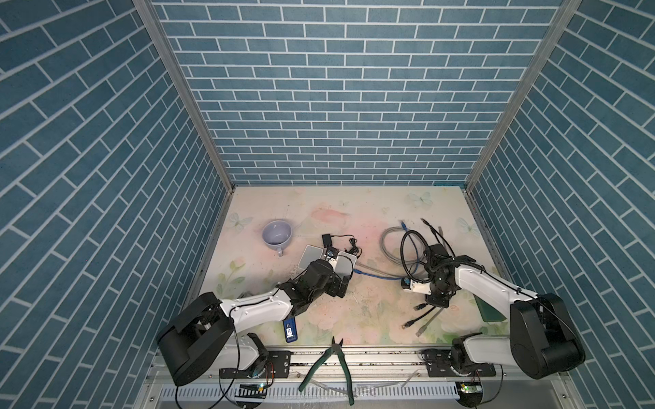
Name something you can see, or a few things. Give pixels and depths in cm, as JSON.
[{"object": "lavender ceramic cup", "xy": [277, 235], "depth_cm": 103.4}]
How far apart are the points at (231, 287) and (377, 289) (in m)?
0.527
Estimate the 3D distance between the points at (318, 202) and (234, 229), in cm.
38.5
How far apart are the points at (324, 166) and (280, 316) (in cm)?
75.6
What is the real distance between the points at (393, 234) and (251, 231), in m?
0.604
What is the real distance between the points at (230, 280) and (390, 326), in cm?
59.3
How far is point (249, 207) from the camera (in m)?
1.149
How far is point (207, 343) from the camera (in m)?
0.423
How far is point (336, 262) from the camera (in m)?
0.778
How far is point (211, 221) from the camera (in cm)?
110.8
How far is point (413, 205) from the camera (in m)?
1.183
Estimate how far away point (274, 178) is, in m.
1.255
